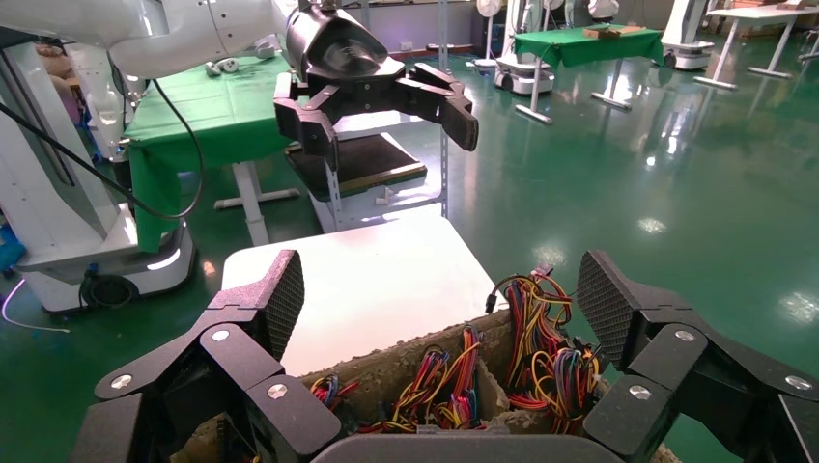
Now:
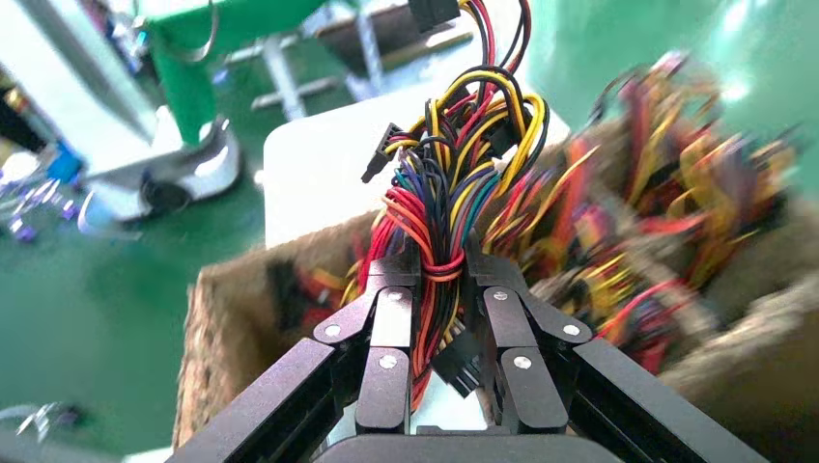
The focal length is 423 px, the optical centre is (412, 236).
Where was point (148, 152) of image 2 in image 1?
[98, 248]
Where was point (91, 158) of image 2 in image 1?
[36, 248]
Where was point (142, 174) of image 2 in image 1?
[86, 268]
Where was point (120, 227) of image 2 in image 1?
[48, 319]
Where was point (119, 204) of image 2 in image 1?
[53, 296]
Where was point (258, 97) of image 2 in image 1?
[221, 199]
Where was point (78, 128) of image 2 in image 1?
[31, 219]
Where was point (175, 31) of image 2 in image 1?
[154, 150]
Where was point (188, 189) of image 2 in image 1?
[133, 286]
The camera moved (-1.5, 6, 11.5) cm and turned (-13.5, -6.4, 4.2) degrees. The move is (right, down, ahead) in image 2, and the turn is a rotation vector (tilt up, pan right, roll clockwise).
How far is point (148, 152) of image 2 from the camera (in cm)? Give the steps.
Same point in image 1: (98, 248)
Lens distortion: small
With the camera's turn undone = (98, 248) rotated by (13.5, 6.4, -4.2) degrees = (160, 170)
Parallax in y = 170 - 152 = 18 px
Pixels from centre = 170 - 236 = -66 px
Depth = (focal length * move down - pixels from centre * move ahead) / parallax = (423 * 6 - (-66) * 11.5) / 18 = (2538 - (-759)) / 18 = 3297 / 18 = 183.2 cm
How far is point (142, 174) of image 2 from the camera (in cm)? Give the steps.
Same point in image 1: (86, 268)
Lens distortion: small
With the camera's turn undone = (86, 268) rotated by (13.5, 6.4, -4.2) degrees = (154, 190)
Parallax in y = 190 - 174 = 16 px
Pixels from centre = 190 - 236 = -46 px
Depth = (focal length * move down - pixels from centre * move ahead) / parallax = (423 * 6 - (-46) * 11.5) / 16 = (2538 - (-529)) / 16 = 3067 / 16 = 191.7 cm
